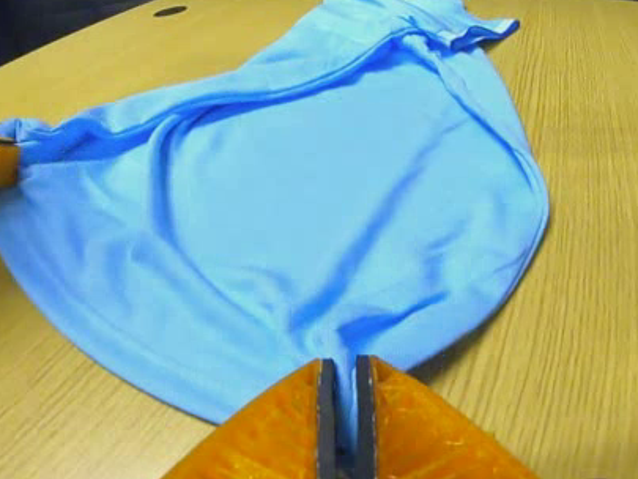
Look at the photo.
Of point (389, 33) and point (241, 298), which sits deeper in the scene?
Answer: point (389, 33)
Of point (107, 117) and point (249, 460), which sits deeper in the scene?
Answer: point (107, 117)
Of point (24, 274) and point (260, 363), which sits deeper in the scene?
Answer: point (24, 274)
Give the depth of point (372, 303) relative to the camera. Answer in m. Digits only.
Answer: 0.196
In the actual world, point (389, 33) is how far from point (24, 274)? Answer in m. Digits only.
Answer: 0.351
